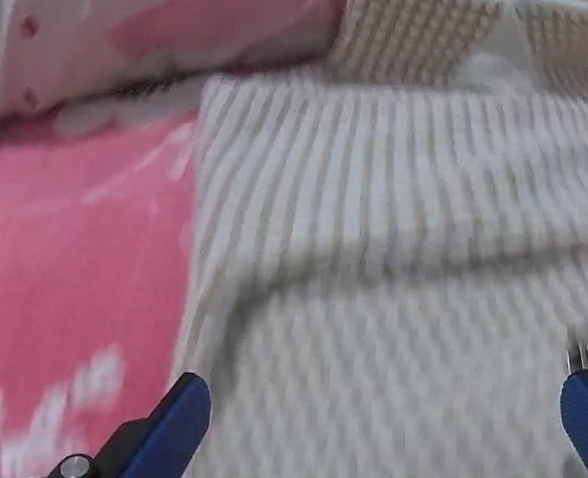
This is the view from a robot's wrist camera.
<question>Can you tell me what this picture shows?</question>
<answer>A blurry close-up shows a pale striped or ribbed piece of fabric lying on pink patterned cloth, with dark blue gripper tips at the lower edges.</answer>
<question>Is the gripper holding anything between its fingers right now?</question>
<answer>Nothing visible; its fingers are open</answer>
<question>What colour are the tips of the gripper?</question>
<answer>Dark blue</answer>
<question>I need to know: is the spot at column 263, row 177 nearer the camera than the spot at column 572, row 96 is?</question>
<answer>yes</answer>
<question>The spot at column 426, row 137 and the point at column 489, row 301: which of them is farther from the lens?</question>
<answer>I think the spot at column 426, row 137.</answer>
